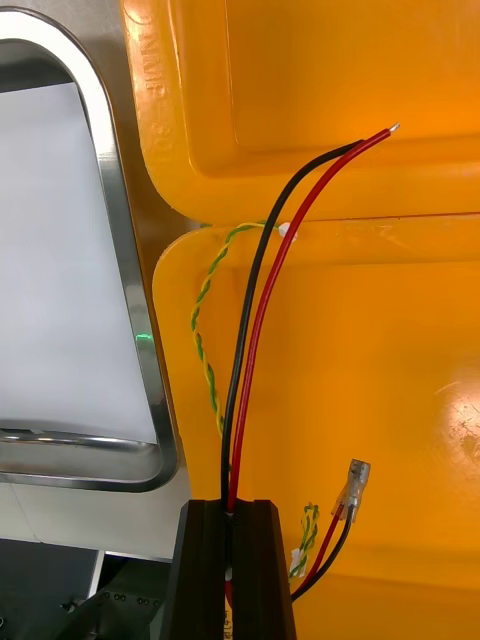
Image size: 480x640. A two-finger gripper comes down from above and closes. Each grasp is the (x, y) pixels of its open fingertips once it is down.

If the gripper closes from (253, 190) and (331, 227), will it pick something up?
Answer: Yes

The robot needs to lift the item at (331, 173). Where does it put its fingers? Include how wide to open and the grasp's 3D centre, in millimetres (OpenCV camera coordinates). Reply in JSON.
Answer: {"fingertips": [[265, 148], [349, 213]], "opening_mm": 33, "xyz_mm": [23, -42, 120]}

